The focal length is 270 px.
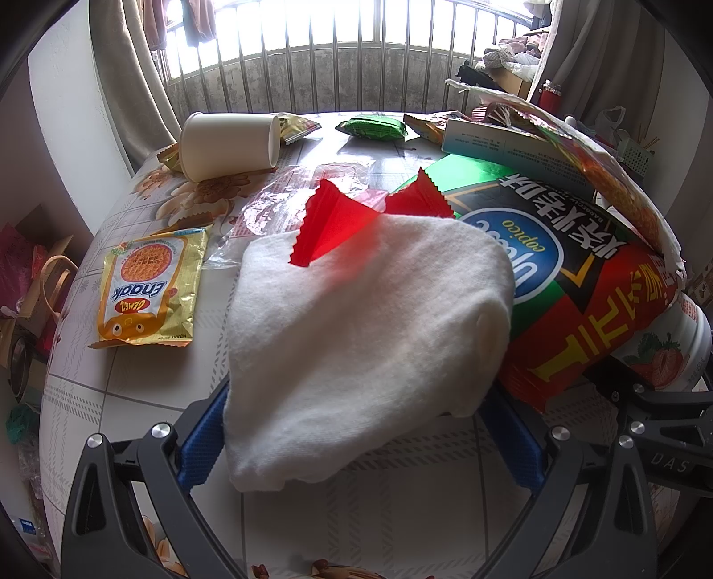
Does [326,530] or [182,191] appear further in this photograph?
[182,191]

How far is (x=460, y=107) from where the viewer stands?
1583 millimetres

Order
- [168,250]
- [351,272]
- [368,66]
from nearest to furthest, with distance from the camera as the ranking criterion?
[351,272]
[168,250]
[368,66]

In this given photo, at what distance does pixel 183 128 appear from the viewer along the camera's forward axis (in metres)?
0.180

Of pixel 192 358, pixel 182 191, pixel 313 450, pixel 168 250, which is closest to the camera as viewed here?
pixel 313 450

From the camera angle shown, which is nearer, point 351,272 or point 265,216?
point 351,272

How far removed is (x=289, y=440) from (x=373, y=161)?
24.4 cm

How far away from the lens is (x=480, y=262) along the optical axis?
7.6cm

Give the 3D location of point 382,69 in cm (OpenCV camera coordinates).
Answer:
(17.2, -154.2, 136.1)

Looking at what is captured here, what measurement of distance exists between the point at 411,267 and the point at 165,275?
0.530ft

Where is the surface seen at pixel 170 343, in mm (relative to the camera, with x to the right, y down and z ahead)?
(-100, 24, 121)

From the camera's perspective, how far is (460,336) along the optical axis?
2.78 inches

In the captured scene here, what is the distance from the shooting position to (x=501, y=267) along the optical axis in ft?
0.243

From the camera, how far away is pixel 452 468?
95mm

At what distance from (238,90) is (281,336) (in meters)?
2.112

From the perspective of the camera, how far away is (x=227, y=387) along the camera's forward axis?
0.088m

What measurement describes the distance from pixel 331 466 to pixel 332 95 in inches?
80.76

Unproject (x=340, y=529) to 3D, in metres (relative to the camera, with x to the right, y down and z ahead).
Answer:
(-0.007, 0.092, 0.081)

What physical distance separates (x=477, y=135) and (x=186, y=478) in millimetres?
261

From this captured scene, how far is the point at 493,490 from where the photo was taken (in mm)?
86

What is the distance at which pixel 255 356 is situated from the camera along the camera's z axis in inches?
3.18

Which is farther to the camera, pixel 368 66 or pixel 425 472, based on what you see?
pixel 368 66

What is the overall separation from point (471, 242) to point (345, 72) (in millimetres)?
1981
